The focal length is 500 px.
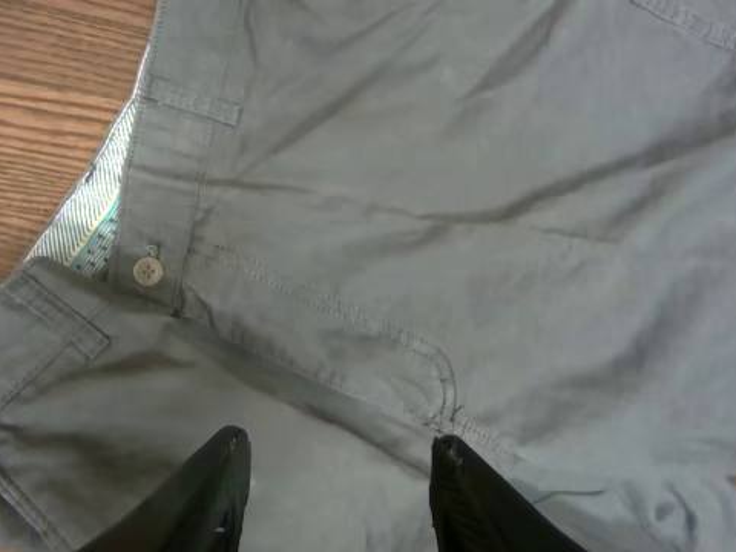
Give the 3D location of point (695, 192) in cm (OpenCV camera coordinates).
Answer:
(20.6, -5.3, 32.1)

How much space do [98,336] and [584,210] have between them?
278 mm

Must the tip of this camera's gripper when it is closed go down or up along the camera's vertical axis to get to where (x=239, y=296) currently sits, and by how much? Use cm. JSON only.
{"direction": "up", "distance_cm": 2.3}

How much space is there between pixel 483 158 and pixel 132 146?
0.194 meters

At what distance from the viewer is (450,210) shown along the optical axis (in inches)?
11.46

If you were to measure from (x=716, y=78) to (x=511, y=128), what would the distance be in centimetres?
14.1

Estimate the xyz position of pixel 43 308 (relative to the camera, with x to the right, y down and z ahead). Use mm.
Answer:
(-150, 15, 221)

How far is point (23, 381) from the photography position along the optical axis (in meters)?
0.210

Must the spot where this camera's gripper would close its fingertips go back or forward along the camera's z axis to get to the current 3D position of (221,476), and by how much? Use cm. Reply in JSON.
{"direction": "back", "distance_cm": 2.0}

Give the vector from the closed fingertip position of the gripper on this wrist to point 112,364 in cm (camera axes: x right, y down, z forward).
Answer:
(-11.3, 0.7, 13.1)

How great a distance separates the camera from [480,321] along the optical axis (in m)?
0.299

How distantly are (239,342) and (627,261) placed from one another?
24.0 cm

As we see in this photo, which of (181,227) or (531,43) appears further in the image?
(531,43)

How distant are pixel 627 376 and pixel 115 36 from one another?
1.168 feet

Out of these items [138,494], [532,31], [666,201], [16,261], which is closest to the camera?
[138,494]

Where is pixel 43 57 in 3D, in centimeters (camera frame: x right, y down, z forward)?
(-16.6, -11.2, 24.4)

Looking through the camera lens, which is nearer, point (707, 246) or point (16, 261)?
point (16, 261)

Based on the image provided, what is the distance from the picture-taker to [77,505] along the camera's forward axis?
20.4 centimetres

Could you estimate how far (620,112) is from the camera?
0.308m

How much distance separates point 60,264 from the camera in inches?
9.41

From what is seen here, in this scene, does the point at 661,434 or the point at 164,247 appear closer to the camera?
the point at 164,247

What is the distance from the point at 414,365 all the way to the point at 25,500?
199mm

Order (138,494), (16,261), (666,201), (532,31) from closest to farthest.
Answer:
(138,494) → (16,261) → (532,31) → (666,201)

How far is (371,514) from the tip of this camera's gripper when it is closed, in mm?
221

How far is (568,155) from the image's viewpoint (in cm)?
30.3

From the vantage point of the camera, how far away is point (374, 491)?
0.954 ft

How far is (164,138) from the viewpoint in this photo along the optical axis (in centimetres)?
25.8
